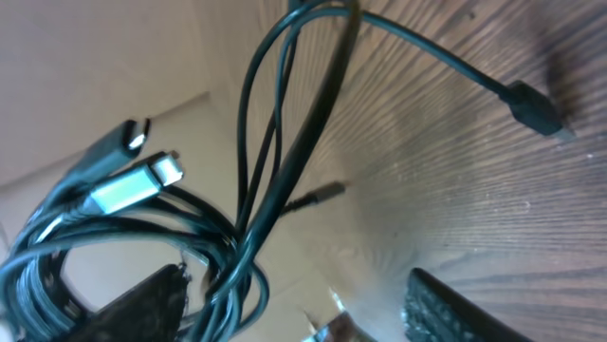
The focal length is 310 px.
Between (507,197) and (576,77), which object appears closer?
(576,77)

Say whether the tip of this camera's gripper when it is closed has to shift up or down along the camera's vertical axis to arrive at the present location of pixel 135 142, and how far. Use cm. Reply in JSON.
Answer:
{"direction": "up", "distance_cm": 4.2}

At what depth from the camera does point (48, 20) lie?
0.47 metres

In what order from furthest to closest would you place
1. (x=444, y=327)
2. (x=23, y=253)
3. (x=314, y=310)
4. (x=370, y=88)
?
1. (x=314, y=310)
2. (x=370, y=88)
3. (x=23, y=253)
4. (x=444, y=327)

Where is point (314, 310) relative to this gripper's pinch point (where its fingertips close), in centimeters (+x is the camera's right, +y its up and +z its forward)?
(4.0, -37.2, 79.6)

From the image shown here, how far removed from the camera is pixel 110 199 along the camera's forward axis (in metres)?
0.09

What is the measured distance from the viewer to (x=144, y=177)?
0.09m

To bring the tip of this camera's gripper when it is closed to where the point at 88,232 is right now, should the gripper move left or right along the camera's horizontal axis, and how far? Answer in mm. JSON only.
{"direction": "left", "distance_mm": 67}

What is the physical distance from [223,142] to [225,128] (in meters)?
0.04

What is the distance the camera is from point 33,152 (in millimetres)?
708

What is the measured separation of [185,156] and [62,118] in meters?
0.29

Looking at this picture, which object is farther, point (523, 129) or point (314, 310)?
point (314, 310)

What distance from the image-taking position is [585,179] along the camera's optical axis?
0.12 metres

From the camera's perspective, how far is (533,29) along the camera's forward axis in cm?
11.2

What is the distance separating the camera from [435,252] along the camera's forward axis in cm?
25.5

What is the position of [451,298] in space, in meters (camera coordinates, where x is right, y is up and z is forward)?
(0.036, -0.030, 0.072)

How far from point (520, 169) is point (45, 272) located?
0.675 feet

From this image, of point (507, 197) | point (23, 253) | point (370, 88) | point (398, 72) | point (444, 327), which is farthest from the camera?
point (370, 88)

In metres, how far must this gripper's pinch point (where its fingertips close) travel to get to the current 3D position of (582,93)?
0.12

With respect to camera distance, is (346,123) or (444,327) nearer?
(444,327)

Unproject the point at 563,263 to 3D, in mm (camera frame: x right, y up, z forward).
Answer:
(133, -47, 154)

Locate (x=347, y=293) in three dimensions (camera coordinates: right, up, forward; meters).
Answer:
(0.102, -0.268, 0.669)

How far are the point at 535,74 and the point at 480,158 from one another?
0.06 meters

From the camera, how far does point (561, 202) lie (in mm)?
138

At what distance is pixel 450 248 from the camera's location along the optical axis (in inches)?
9.15

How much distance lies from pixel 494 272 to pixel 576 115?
127 mm

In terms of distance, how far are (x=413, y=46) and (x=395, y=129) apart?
65 mm
